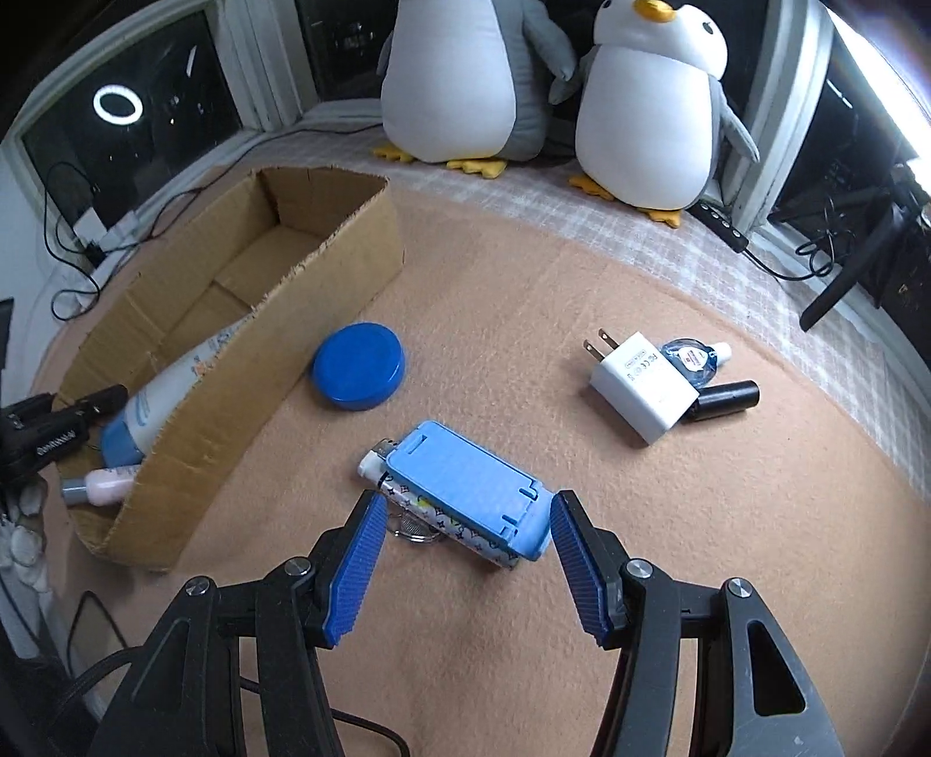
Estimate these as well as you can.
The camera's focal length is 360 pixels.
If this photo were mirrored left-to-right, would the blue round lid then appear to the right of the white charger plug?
yes

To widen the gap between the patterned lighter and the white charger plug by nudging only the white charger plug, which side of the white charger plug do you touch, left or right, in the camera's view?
left

